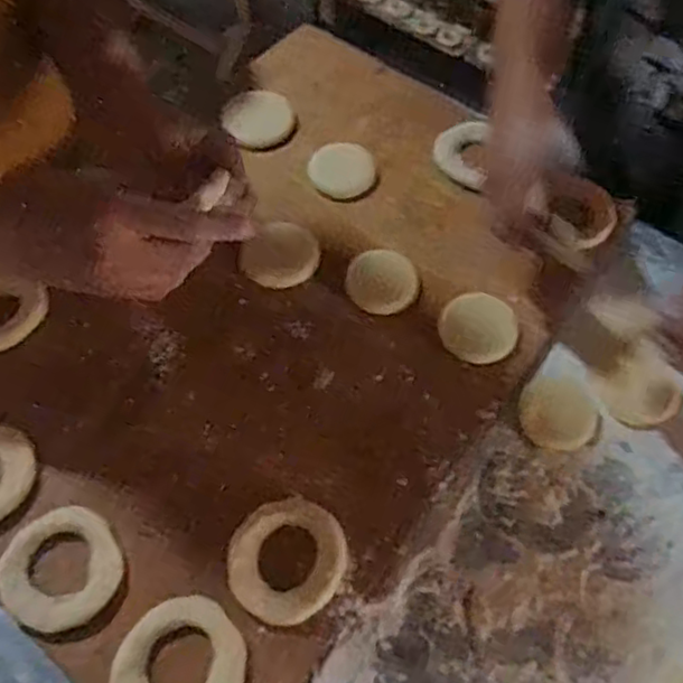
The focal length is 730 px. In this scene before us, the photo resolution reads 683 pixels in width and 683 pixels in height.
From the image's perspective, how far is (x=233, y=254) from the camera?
0.65 m

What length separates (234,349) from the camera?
62.0 cm

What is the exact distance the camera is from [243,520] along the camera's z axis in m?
0.55

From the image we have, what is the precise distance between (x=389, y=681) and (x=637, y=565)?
0.20 m

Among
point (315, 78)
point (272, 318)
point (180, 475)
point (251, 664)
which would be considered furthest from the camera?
point (315, 78)

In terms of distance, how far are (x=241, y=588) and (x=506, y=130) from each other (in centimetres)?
40.2

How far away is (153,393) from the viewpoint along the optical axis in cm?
60.1

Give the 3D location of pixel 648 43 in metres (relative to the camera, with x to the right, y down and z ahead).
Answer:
(0.293, -0.284, 0.663)

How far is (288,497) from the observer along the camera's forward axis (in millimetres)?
560

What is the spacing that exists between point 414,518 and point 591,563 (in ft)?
0.44

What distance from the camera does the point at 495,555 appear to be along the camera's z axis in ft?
1.82

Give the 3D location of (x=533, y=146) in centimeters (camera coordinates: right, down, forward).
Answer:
(15.6, -15.8, 57.6)

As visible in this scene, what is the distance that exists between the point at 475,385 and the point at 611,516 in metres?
0.14

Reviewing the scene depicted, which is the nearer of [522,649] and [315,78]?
[522,649]

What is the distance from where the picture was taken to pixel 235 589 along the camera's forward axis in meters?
0.53

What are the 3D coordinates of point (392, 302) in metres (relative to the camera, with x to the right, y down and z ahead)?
(0.045, -0.034, 0.642)

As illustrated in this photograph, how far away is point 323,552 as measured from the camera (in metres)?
0.54

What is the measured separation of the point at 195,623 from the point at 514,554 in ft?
0.76

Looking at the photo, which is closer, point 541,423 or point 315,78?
point 541,423

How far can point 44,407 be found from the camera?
1.933 ft

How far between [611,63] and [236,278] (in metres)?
0.42

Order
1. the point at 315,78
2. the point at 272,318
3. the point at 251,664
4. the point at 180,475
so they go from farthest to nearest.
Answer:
the point at 315,78, the point at 272,318, the point at 180,475, the point at 251,664
